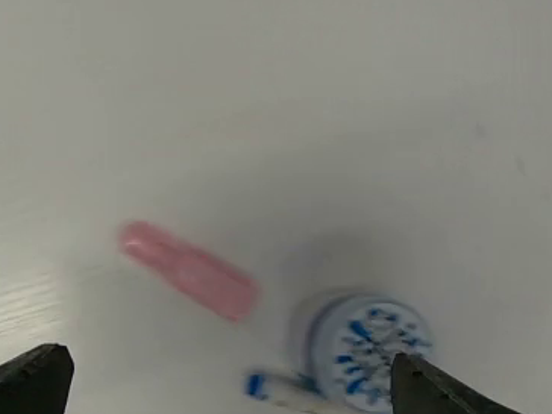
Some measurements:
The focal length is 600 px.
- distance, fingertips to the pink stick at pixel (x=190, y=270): 8 in
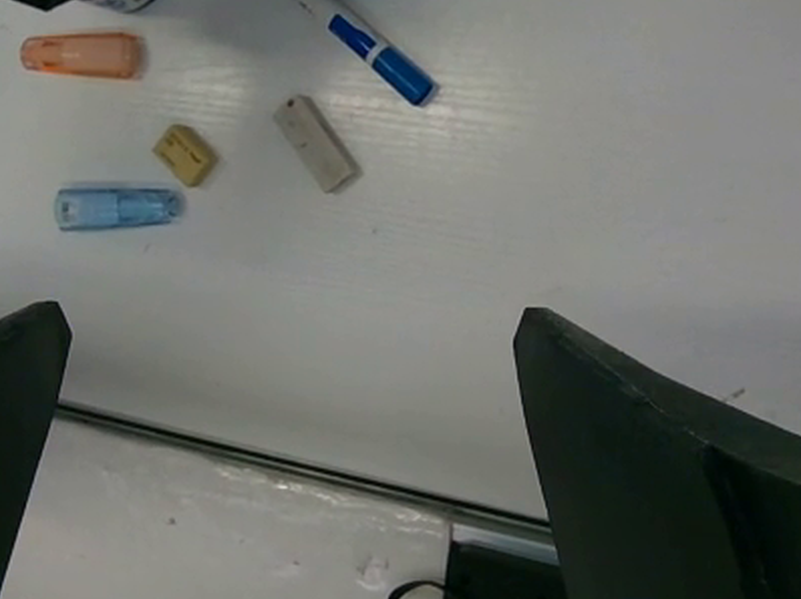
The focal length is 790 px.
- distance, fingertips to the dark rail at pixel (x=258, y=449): 13 in
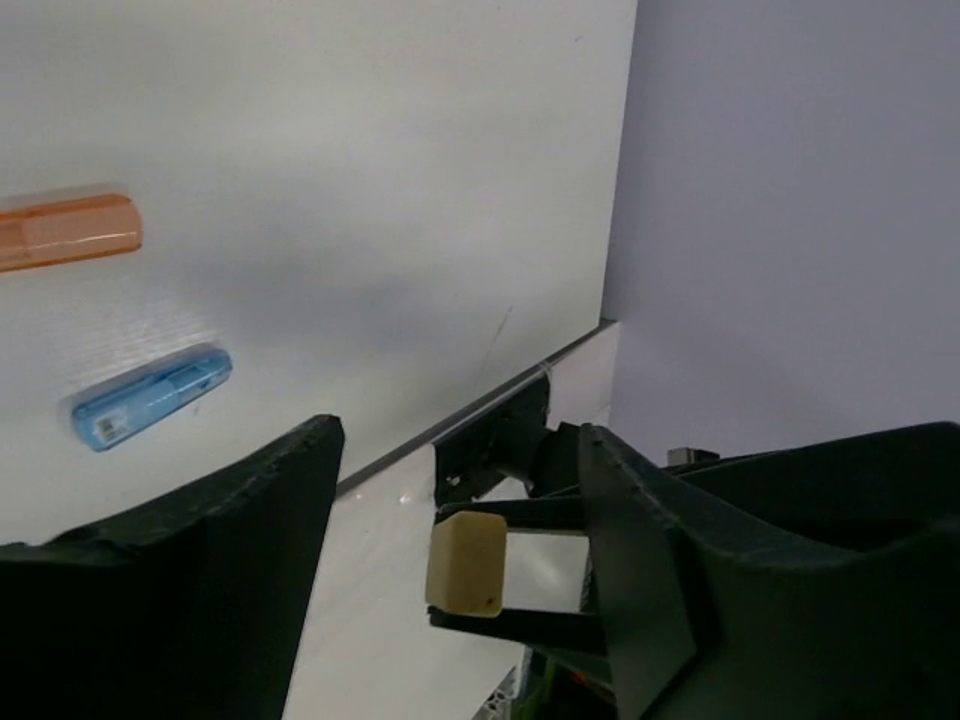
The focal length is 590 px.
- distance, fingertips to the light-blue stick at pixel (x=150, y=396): 9 in
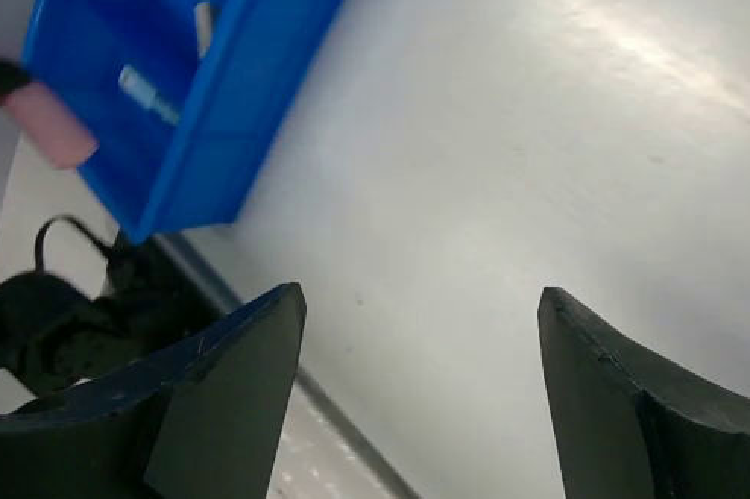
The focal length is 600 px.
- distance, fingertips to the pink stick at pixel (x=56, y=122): 11 in
